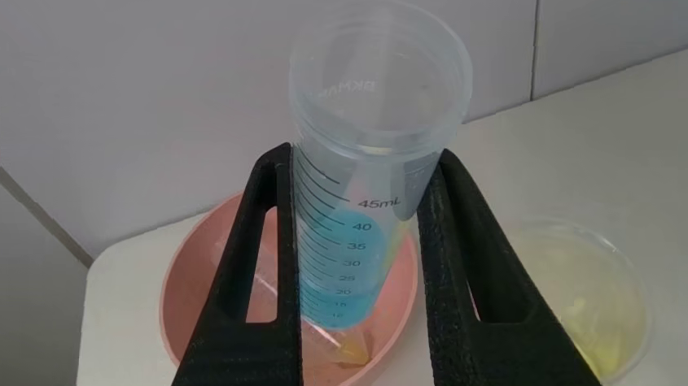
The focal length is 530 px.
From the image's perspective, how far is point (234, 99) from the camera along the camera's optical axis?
36.4 cm

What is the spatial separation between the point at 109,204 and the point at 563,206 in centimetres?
34.1

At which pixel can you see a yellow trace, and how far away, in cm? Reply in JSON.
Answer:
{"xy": [346, 349], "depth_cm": 32.9}

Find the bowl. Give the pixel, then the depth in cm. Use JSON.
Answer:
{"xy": [195, 273], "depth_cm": 33.0}

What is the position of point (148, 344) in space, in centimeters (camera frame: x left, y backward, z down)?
(14.3, -37.8, 11.1)

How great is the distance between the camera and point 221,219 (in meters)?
0.34

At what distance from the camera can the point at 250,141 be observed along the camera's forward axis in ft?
1.30

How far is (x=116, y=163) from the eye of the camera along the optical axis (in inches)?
14.80

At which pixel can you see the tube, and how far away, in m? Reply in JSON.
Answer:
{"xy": [346, 257], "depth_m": 0.130}

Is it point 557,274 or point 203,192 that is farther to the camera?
point 203,192

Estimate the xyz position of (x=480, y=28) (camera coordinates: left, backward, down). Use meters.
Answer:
(-0.097, -0.380, -0.118)

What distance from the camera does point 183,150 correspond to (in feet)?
1.27

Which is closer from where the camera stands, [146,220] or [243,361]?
[243,361]

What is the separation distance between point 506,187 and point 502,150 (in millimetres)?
36

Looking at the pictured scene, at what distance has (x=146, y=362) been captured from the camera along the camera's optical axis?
36.9 cm

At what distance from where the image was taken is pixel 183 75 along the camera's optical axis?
33.8 cm

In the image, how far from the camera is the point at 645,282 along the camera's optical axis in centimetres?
33.6

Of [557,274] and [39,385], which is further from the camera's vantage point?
[39,385]

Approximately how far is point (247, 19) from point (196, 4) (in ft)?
0.11

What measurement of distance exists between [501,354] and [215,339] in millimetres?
41
